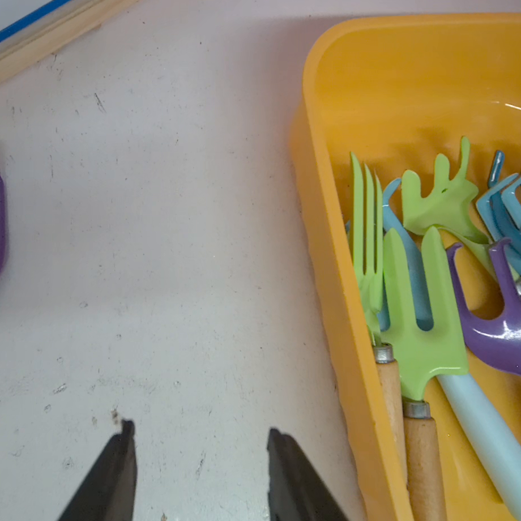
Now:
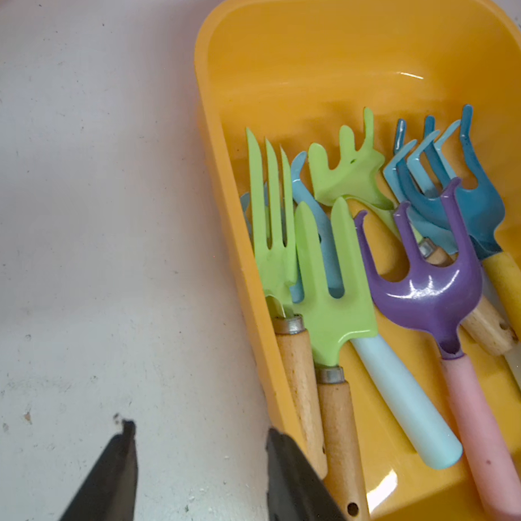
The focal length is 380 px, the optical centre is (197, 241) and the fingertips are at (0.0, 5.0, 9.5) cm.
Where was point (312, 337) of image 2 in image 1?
[400, 369]
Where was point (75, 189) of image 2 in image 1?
[167, 198]
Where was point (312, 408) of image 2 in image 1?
[398, 442]
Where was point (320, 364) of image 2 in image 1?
[406, 397]
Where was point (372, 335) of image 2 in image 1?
[461, 373]
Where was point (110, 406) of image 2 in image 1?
[191, 413]
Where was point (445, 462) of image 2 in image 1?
out of view
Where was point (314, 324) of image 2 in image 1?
[401, 355]
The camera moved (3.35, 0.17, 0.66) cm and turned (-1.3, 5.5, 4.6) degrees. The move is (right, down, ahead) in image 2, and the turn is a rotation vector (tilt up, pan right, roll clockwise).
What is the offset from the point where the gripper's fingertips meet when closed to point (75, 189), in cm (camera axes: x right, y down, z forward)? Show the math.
In image 1: (167, 198)
Lens distortion: small
Without the rotation = (167, 198) rotated by (1.3, -5.5, -4.6) degrees = (126, 193)
Disparity in x = 126 - 75 = 51 px
Pixels from centre = 126 - 197 = -71 px
Depth = (focal length * move right - pixels from centre * move ahead) / disparity = (380 * 3.35 - (-71) * 0.66) / 51 = (1273 - (-46.86)) / 51 = 1319.86 / 51 = 25.9 cm
Right of the camera ~ -8.4 cm
Down from the camera ~ -3.3 cm
From the fingertips = (right, down, depth) - fingertips = (-8.4, -3.3, 25.9) - (0.0, 5.0, 9.5) = (-8.4, -8.3, 16.4) cm
Would the fingertips close on that exact spot? no
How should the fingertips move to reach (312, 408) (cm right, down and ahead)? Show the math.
In image 1: (398, 442)
Lens distortion: small
Without the rotation = (398, 442) rotated by (1.3, -5.5, -4.6) degrees = (366, 408)
Disparity in x = 366 - 312 = 54 px
Pixels from centre = 366 - 197 = 169 px
Depth = (focal length * move right - pixels from centre * move ahead) / disparity = (380 * 3.35 - 169 * 0.66) / 54 = (1273 - 111.54) / 54 = 1161.46 / 54 = 21.5 cm
Right of the camera ~ 6.5 cm
Down from the camera ~ 8.8 cm
From the fingertips = (right, down, depth) - fingertips = (6.5, 8.8, 21.5) - (0.0, 5.0, 9.5) = (6.5, 3.8, 12.0) cm
Would the fingertips close on that exact spot? no
